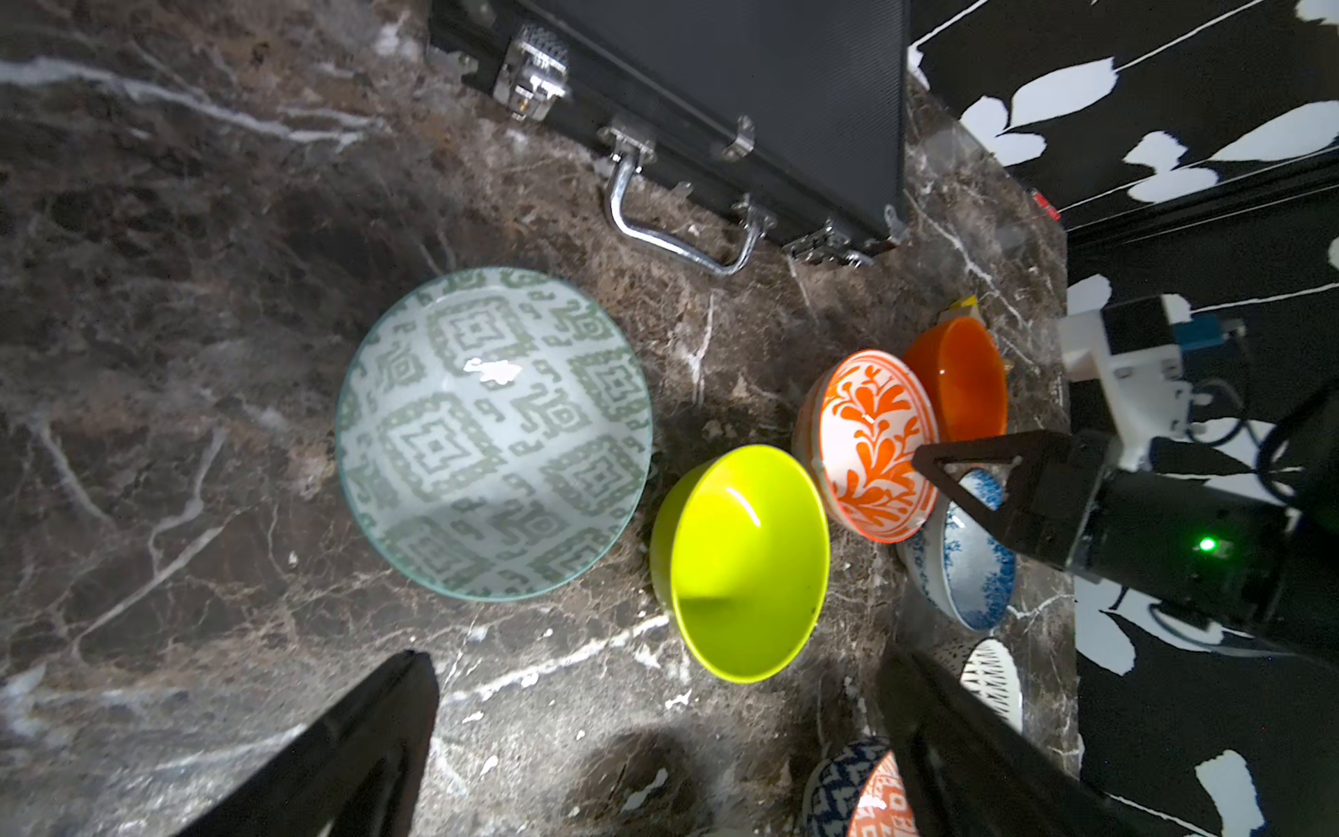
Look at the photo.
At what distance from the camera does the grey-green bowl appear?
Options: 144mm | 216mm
216mm

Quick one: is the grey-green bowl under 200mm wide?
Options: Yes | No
Yes

